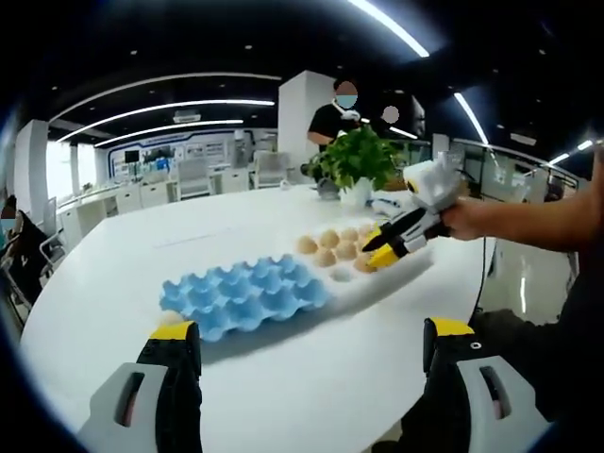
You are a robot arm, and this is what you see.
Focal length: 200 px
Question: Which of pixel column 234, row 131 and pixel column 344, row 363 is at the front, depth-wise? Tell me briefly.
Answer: Closer: pixel column 344, row 363

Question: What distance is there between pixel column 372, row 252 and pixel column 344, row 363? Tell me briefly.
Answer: Estimated: 199 millimeters.

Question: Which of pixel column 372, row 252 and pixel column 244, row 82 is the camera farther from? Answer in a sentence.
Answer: Pixel column 244, row 82 is deeper.

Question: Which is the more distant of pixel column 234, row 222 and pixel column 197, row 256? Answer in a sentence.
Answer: Pixel column 234, row 222 is further away.

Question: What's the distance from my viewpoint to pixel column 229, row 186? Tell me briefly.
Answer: Somewhere near 2594 millimeters.

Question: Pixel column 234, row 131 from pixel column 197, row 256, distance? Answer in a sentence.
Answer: It's about 6357 millimeters.

